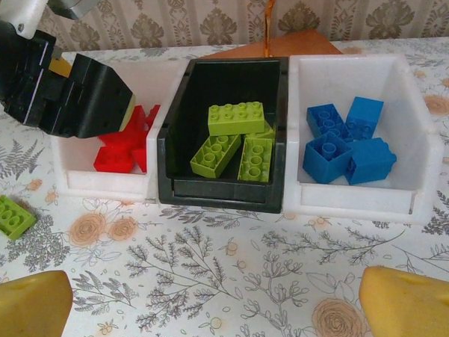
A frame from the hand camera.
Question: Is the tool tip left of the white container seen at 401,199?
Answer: Yes.

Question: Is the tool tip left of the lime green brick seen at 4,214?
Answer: No.

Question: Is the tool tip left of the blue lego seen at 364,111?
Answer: Yes.

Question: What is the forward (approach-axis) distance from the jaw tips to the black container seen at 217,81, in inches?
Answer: 12.1 in.

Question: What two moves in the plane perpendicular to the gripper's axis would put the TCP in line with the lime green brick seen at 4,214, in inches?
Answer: Left by 9.5 in and down by 4.5 in.

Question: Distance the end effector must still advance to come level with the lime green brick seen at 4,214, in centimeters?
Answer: 21.6 cm.

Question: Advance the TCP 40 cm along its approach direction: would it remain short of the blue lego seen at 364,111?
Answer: No.

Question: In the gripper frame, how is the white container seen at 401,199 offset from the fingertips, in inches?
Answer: Right by 6.3 in, down by 2.0 in and forward by 5.5 in.

